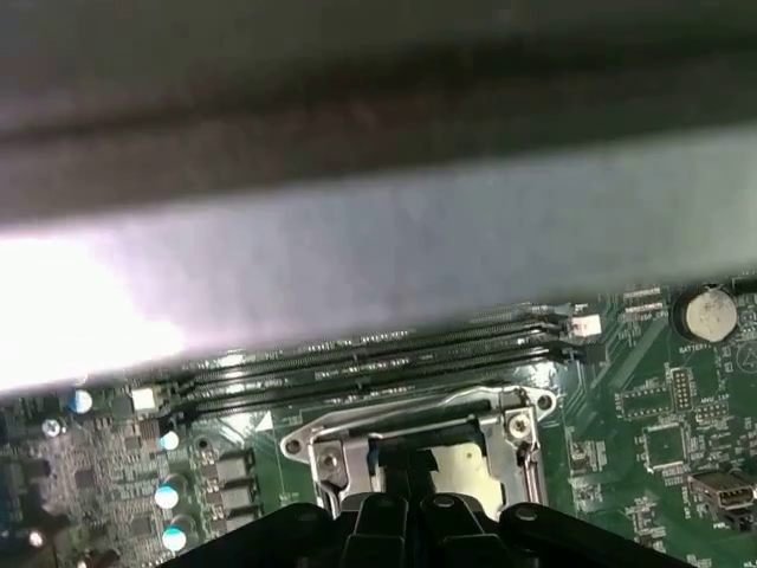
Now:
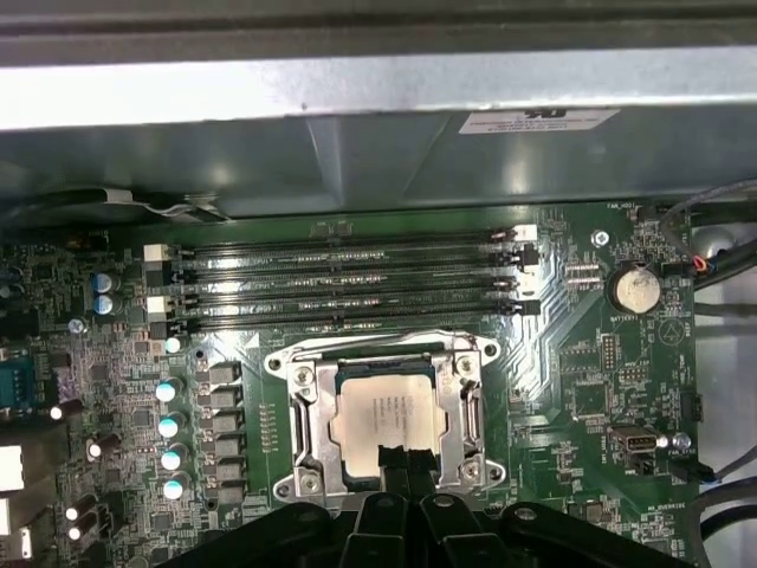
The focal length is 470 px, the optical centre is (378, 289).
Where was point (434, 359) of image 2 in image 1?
[482, 422]
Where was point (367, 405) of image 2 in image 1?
hidden
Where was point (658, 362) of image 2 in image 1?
[739, 394]
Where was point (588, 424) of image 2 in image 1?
[665, 475]
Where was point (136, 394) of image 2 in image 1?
[132, 499]
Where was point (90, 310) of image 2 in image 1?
[66, 407]
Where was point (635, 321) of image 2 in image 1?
[708, 349]
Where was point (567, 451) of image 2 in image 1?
[643, 509]
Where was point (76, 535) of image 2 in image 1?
out of view
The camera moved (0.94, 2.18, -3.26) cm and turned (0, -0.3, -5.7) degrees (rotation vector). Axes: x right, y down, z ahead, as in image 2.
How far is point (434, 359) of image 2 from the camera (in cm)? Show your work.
Match in image 1: (482, 422)
Lens distortion: small
With the camera's turn undone = (482, 422) rotated by (0, 0.3, 5.7) degrees = (471, 432)
Disparity in y = 432 - 359 = 73 px
Pixels from centre = 432 - 289 = 143 px
Depth = (focal length × move down - pixels from centre × move ahead) / disparity = (470 × 2.18 - 143 × (-3.26)) / 73 = (1024.6 - (-466.18)) / 73 = 1490.78 / 73 = 20.4 cm
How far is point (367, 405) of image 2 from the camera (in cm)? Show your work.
Match in image 1: hidden, so can't triangulate
Depth by eye ≈ 20.0 cm
